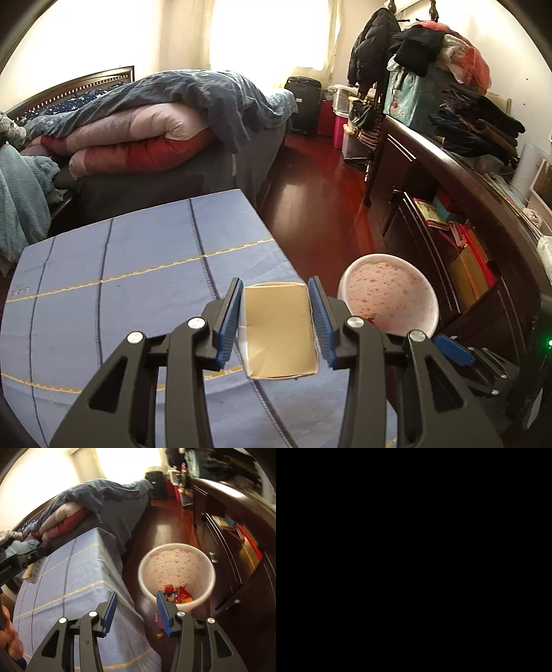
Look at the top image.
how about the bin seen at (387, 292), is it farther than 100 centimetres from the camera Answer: No.
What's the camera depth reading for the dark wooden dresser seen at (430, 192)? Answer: 75.9 centimetres.
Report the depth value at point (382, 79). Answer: 105.9 centimetres.
